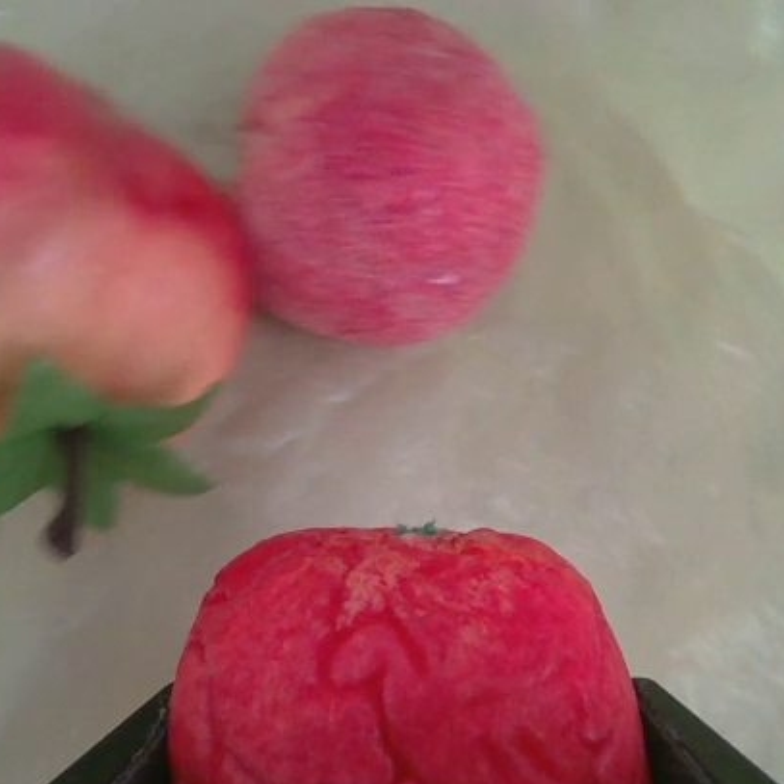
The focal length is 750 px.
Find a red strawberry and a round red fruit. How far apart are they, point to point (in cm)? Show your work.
Red strawberry: at (407, 734), depth ≈ 6.8 cm
Round red fruit: at (388, 176), depth ≈ 11.2 cm
Gap across the image ≈ 6.7 cm
Depth gap = 11.2 - 6.8 = 4.4 cm
Total distance = √(gap across the image² + depth gap²) = √(6.7² + 4.4²) = 8.0 cm
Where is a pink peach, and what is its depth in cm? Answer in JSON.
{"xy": [33, 243], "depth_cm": 9.7}
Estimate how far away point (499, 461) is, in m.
0.168
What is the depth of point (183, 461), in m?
0.140
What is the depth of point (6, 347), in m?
0.101
